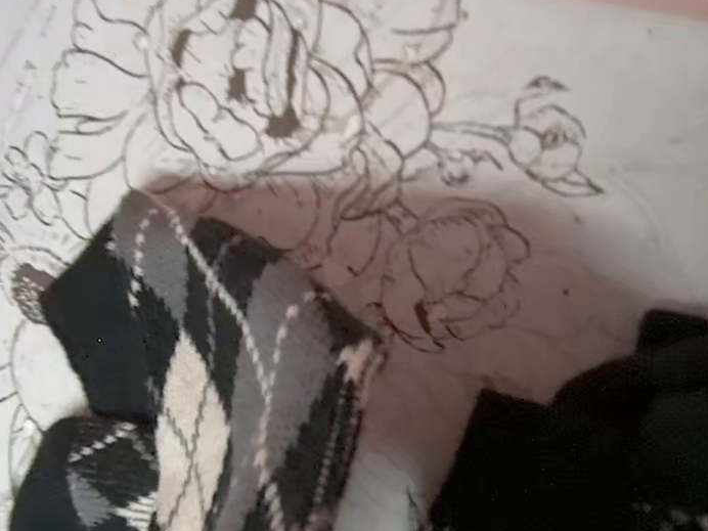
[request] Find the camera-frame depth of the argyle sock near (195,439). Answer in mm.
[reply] 134 mm
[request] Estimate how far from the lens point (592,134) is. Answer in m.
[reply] 0.148 m
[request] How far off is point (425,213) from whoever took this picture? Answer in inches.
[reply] 6.2 in
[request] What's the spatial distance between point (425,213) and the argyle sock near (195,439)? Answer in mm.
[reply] 68 mm
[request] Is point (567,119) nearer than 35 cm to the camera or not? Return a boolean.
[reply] true
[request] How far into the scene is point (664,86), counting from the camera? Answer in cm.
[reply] 14.5 cm
